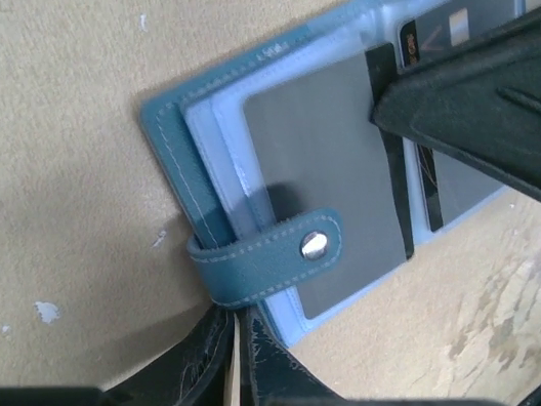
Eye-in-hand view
Does nudging the grey card located at <321, 146> toward the left edge of the picture mean closing in on the dark VIP card located at <487, 7> sideways?
=> No
Of right or left, which half of the picture contains the dark VIP card located at <487, 7>?
=> Right
